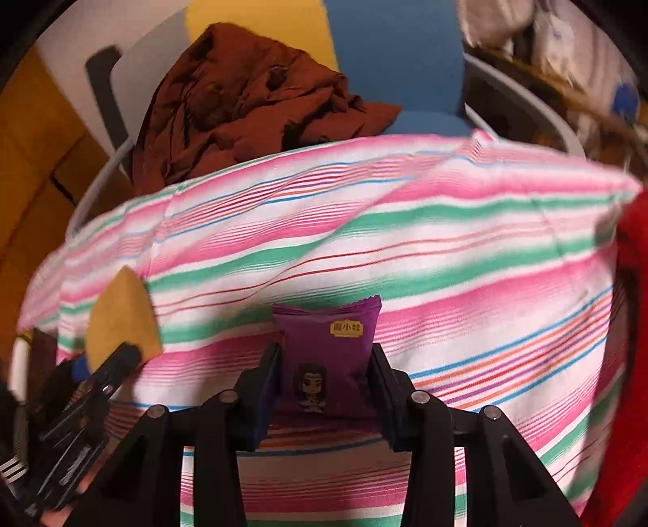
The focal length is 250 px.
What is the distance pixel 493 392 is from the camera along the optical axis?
0.104 metres

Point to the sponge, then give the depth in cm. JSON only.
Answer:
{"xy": [121, 320], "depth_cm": 12.8}

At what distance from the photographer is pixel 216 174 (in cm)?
23.4

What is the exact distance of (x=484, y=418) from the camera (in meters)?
0.063

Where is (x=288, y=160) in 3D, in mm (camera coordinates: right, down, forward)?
(-32, -117, 214)

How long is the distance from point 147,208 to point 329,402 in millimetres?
292

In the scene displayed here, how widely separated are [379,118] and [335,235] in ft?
1.523

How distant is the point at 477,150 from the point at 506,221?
8.8 centimetres

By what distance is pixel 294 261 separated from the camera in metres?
0.160

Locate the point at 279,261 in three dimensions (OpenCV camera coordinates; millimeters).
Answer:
(-28, -15, 163)

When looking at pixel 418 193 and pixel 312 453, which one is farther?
pixel 418 193

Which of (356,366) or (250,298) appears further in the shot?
(250,298)

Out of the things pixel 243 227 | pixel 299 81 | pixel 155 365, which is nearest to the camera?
pixel 155 365

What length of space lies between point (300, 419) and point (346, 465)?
1.39 inches

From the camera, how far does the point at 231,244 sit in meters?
0.178

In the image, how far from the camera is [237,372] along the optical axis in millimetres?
134

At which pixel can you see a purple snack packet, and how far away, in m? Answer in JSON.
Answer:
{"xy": [328, 357], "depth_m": 0.109}

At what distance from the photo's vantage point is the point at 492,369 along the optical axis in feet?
0.359

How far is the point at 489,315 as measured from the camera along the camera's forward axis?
0.122 meters
